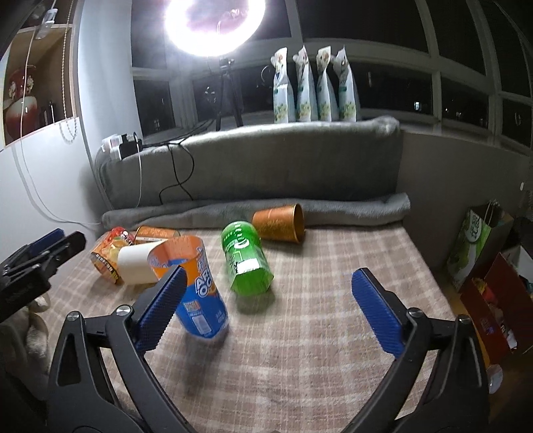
Operator: The green bottle: how wide? Round it. Tell me briefly.
Robot: That'd be about 2 inches.
Operator: Estimate the distance that separates the orange cup at (278,223) and the green bottle at (249,271). Round it. Tell me briefly.
Robot: roughly 5 inches
Operator: Which would the camera see as farther away: the orange cup at (278,223) or the green bottle? Tell me briefly.
Robot: the orange cup
